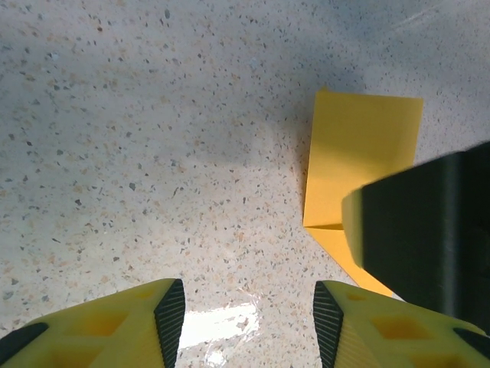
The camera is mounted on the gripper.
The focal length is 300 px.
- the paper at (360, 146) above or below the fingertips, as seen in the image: above
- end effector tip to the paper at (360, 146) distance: 16.7 centimetres
